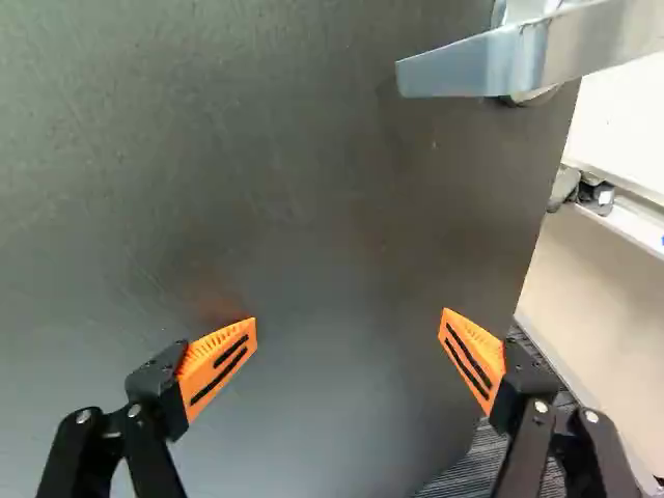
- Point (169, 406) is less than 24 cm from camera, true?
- yep
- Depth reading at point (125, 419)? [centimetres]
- 9.7 cm or so.
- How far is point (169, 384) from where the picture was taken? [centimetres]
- 10.5 cm or so.
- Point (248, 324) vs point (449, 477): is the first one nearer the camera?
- yep
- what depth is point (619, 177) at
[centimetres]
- It's roughly 48.8 cm from the lens.
